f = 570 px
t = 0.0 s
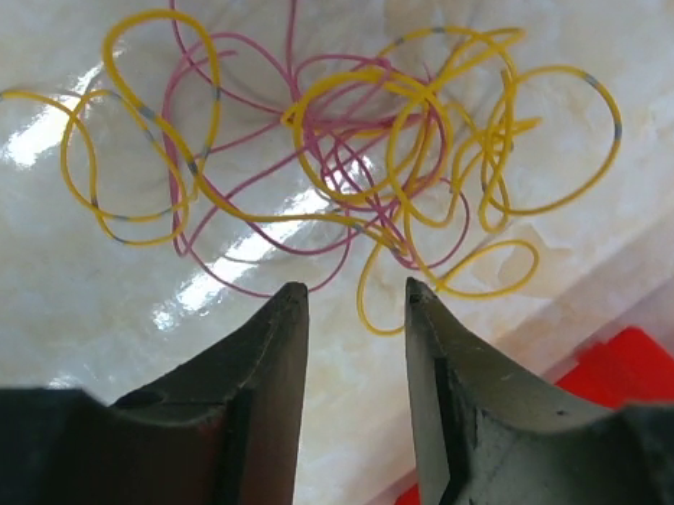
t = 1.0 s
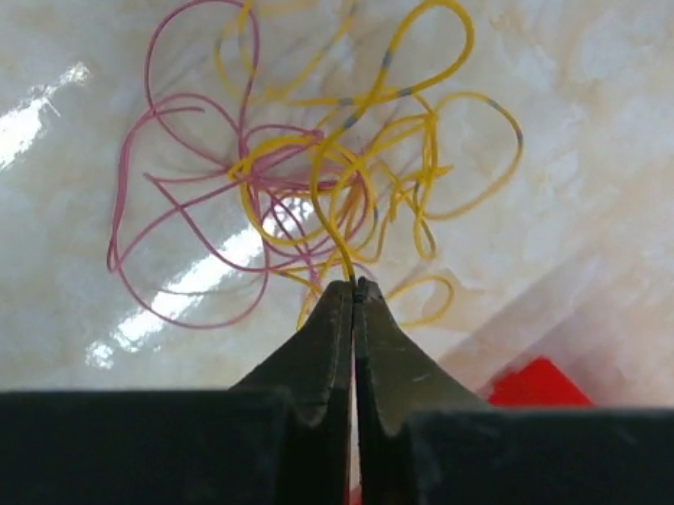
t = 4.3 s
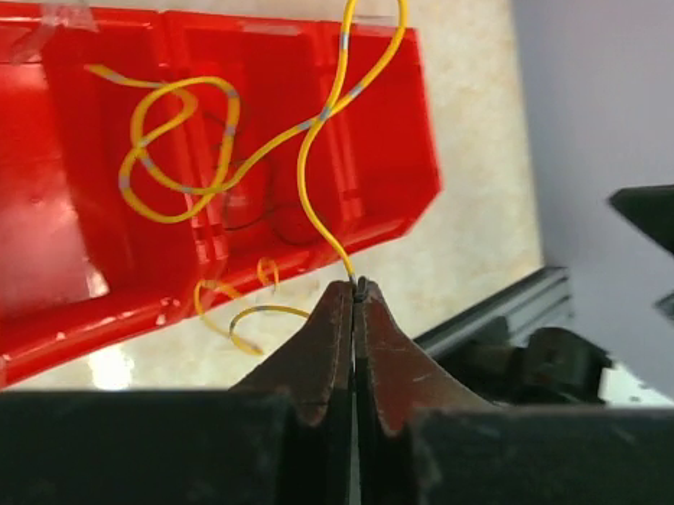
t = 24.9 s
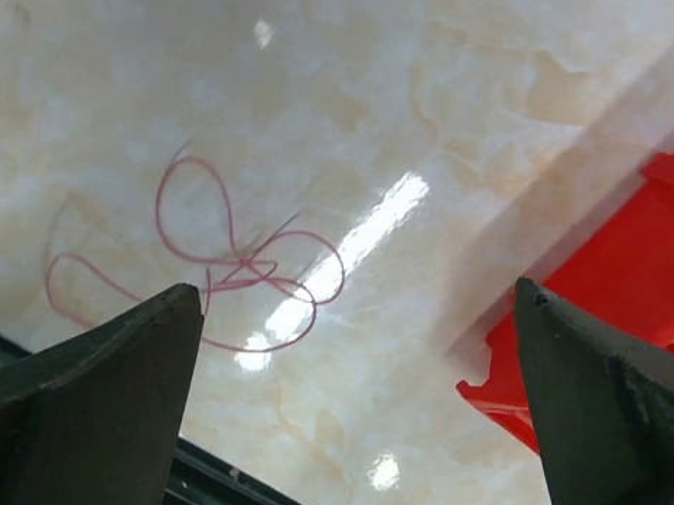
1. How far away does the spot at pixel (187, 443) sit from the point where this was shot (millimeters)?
288 mm
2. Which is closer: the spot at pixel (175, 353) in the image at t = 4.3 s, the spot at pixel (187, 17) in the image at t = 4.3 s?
The spot at pixel (187, 17) in the image at t = 4.3 s
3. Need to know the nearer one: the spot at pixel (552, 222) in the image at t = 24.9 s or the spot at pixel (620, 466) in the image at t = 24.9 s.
The spot at pixel (620, 466) in the image at t = 24.9 s
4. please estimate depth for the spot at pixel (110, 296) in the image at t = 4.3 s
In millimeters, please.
347 mm
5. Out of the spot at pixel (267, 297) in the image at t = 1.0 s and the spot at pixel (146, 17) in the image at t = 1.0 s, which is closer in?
The spot at pixel (146, 17) in the image at t = 1.0 s
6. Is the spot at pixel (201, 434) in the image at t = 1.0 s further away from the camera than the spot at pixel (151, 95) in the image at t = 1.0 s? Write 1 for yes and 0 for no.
0
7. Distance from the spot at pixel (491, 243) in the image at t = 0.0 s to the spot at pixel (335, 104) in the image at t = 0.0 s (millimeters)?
86 mm
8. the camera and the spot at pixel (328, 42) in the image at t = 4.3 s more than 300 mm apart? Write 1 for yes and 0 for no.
1
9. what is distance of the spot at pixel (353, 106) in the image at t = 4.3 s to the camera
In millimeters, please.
515 mm
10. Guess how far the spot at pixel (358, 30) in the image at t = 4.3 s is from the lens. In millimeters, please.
411 mm
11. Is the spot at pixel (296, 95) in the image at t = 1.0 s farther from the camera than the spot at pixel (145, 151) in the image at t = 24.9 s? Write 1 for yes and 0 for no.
0
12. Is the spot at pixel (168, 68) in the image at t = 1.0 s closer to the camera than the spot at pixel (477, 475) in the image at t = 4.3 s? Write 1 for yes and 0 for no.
0
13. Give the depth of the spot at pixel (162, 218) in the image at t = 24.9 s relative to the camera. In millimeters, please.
240 mm
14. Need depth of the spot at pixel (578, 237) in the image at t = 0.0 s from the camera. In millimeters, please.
228 mm
